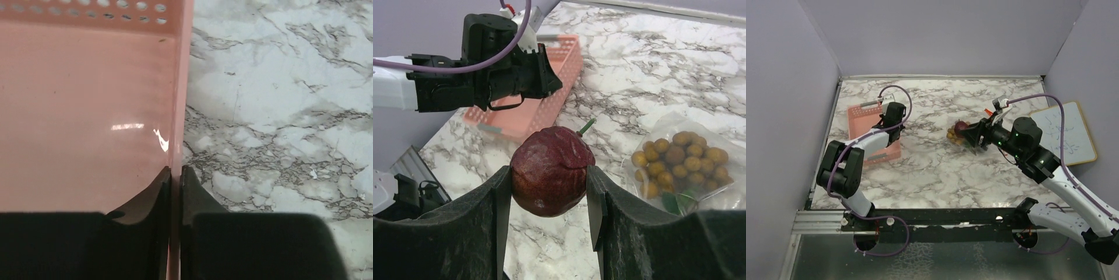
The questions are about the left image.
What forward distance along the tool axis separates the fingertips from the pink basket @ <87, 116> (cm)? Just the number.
7.7
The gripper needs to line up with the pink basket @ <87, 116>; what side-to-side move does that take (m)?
left: 0.088
